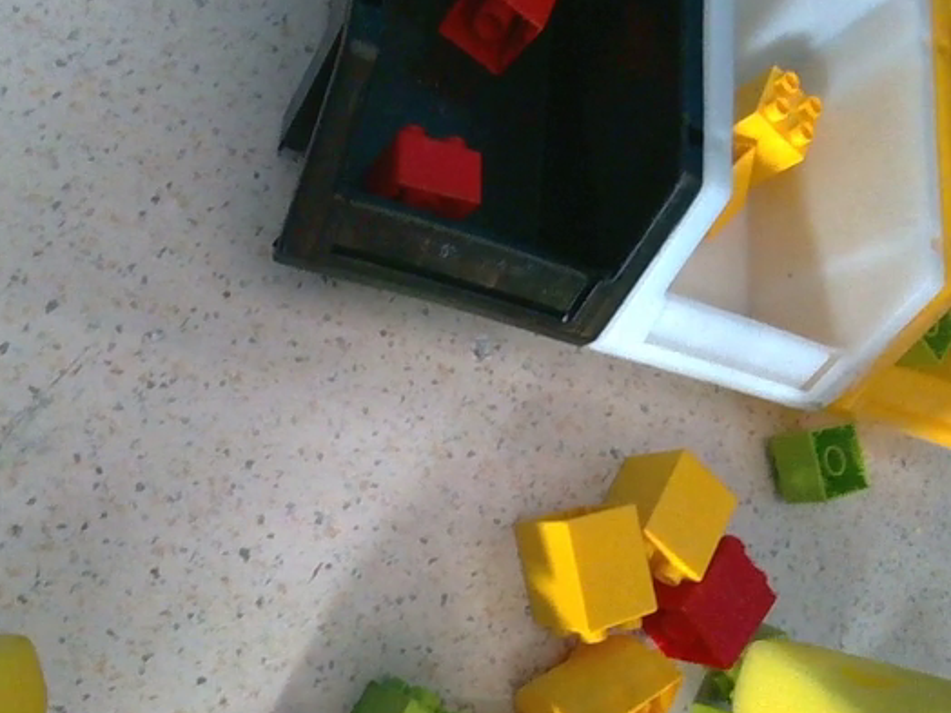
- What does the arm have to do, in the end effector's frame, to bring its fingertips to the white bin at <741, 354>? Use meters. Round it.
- 0.14 m to the right / 0.03 m down / 0.19 m forward
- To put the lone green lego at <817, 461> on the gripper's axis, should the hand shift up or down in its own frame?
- down
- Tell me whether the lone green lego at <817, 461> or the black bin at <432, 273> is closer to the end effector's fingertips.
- the black bin
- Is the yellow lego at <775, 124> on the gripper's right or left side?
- right
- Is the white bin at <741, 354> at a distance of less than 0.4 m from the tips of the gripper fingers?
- yes
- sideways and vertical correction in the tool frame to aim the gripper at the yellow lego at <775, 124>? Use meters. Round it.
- 0.16 m to the right / 0.05 m up
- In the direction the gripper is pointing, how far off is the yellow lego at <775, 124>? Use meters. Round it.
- 0.26 m
